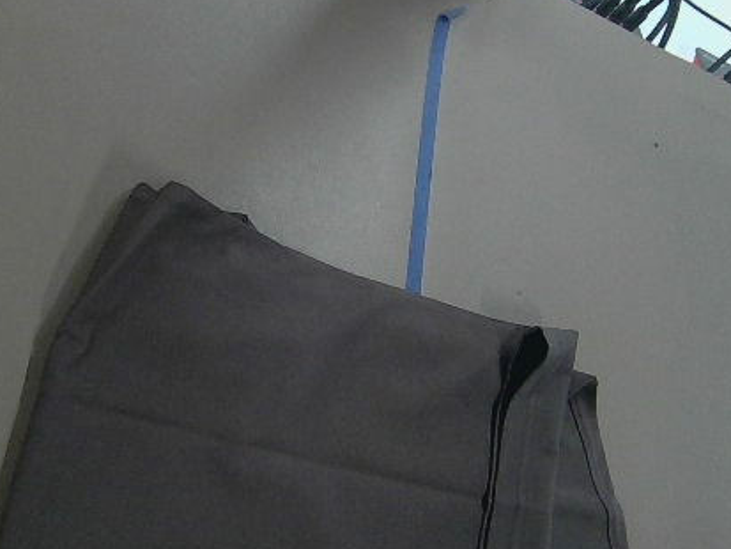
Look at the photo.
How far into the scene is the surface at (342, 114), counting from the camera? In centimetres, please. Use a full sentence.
The range from the camera to the surface at (342, 114) is 45.6 centimetres.
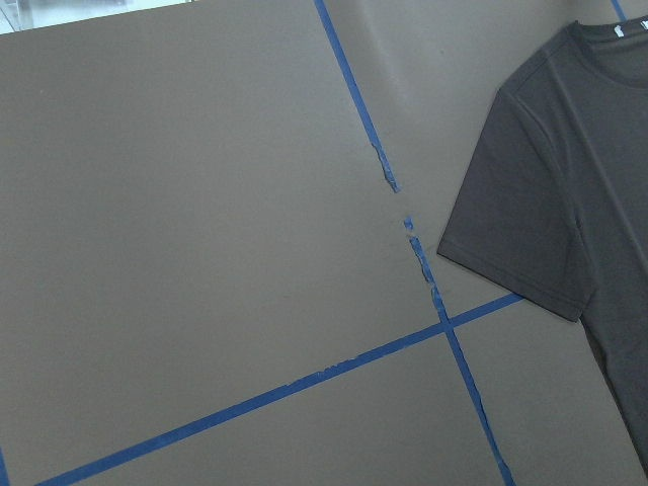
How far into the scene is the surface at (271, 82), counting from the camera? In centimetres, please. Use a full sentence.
The range from the camera to the surface at (271, 82) is 48.8 centimetres.
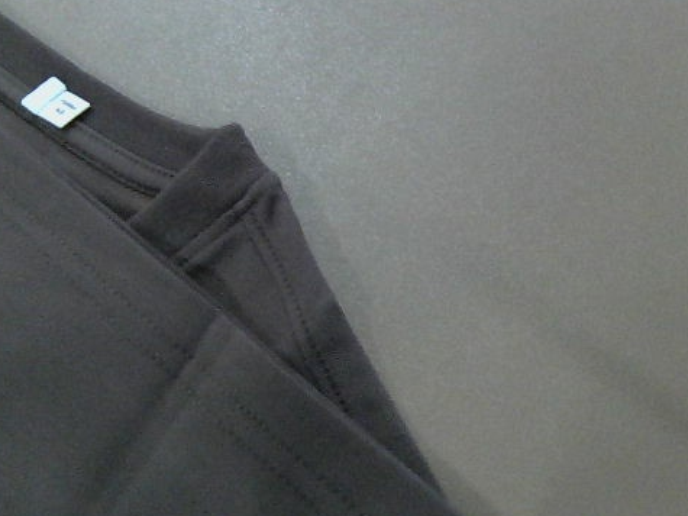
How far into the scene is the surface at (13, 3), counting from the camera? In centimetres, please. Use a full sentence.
The range from the camera to the surface at (13, 3) is 22.2 centimetres.
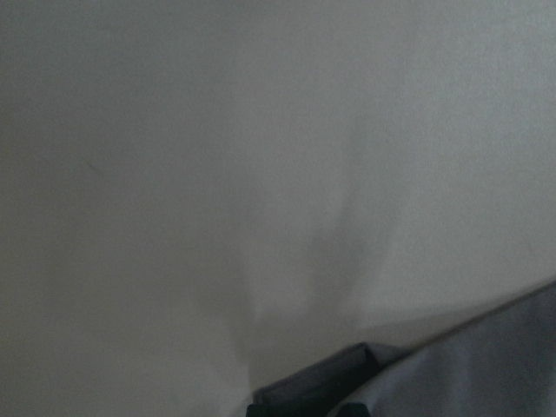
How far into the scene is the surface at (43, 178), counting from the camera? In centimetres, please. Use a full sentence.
The range from the camera to the surface at (43, 178) is 18.6 centimetres.
